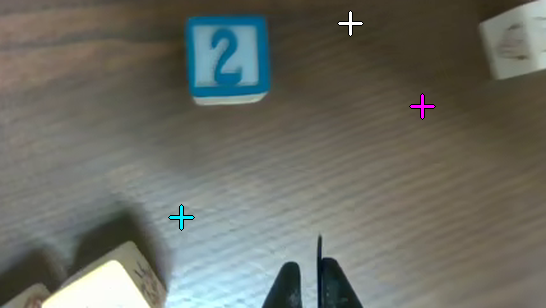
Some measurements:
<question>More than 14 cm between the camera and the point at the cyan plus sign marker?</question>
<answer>Yes</answer>
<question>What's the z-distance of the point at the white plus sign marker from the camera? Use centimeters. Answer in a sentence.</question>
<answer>Its depth is about 19 cm.</answer>
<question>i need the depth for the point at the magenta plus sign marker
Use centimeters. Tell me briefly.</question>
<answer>Somewhere near 20 cm.</answer>
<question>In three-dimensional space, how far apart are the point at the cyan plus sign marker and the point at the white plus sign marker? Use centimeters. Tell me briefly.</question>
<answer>12 cm or so.</answer>
